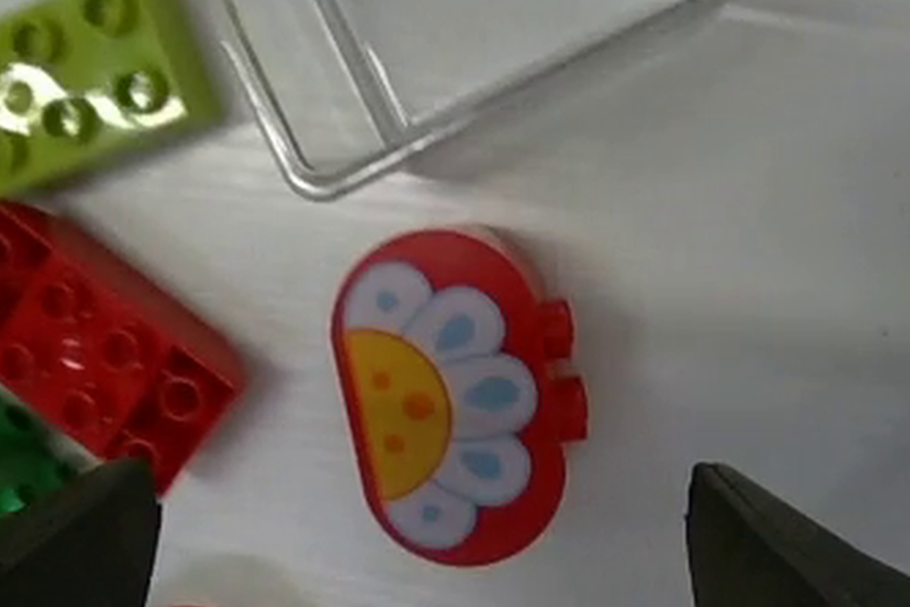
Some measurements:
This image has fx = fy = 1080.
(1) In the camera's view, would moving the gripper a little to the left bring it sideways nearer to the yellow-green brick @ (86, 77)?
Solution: yes
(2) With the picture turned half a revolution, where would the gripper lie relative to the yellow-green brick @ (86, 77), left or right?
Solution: left
